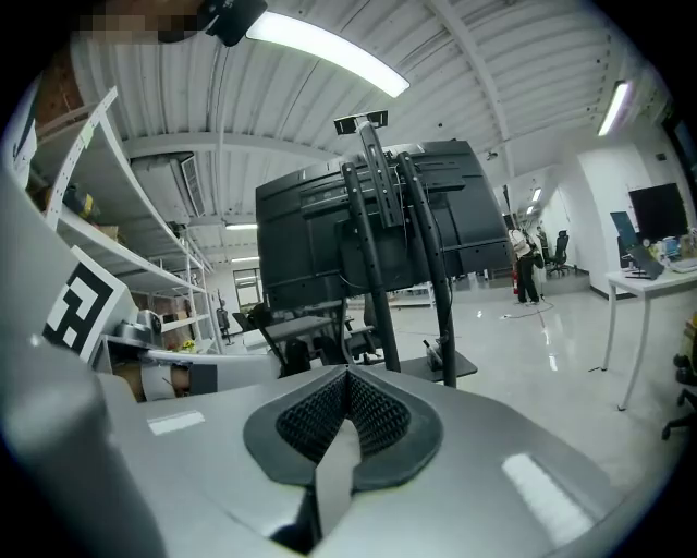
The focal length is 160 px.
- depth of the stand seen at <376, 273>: 20 inches.
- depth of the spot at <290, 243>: 28 inches.
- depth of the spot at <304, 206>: 24 inches.
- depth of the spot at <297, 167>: 81 inches.
